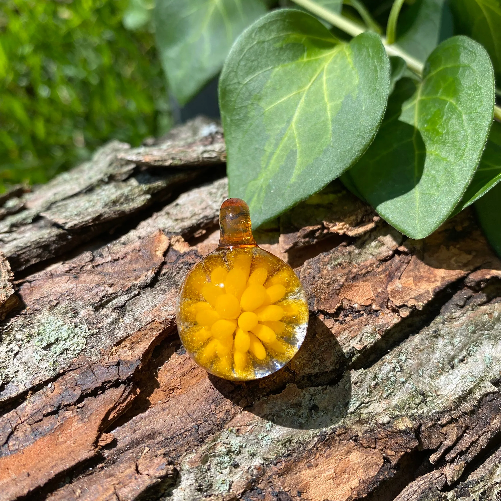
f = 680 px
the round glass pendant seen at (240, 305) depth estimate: 12 centimetres
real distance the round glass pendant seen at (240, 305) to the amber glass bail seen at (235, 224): 2 centimetres
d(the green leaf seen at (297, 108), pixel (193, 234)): 3 centimetres
